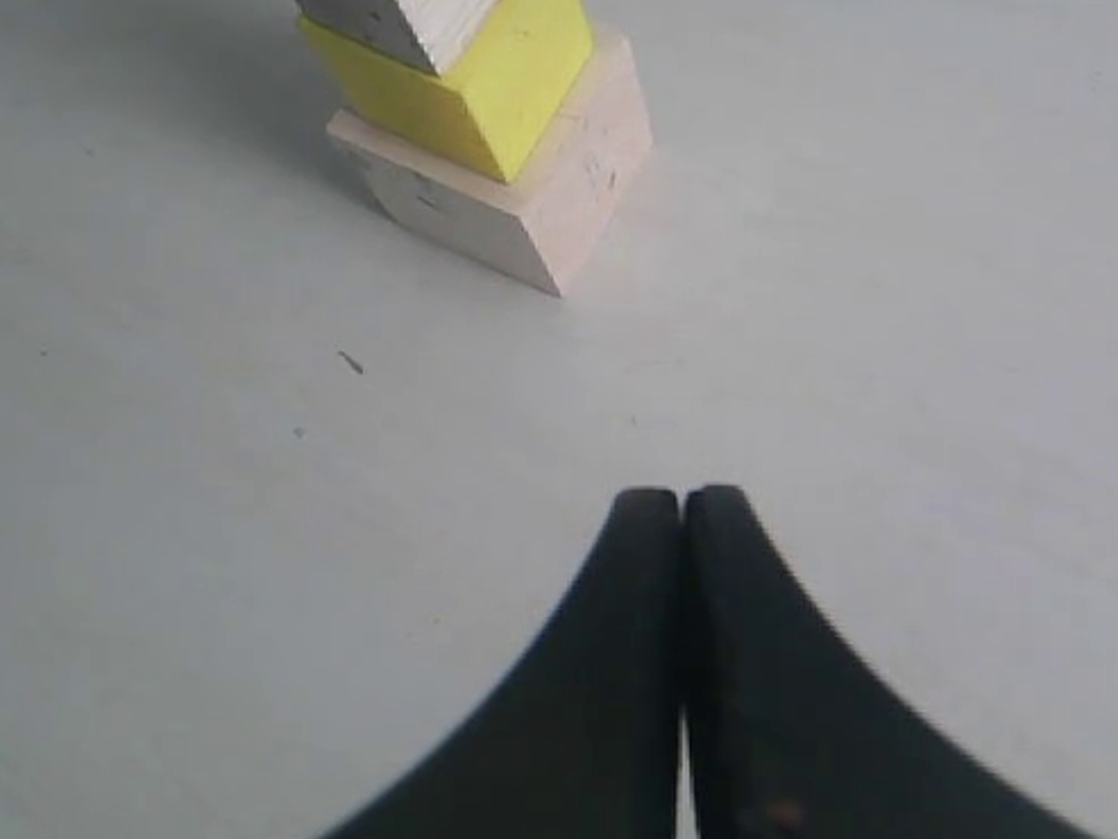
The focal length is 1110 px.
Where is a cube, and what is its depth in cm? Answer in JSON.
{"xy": [531, 230], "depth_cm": 38.5}
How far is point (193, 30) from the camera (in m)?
0.516
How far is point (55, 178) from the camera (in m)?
0.493
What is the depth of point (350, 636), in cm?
40.0
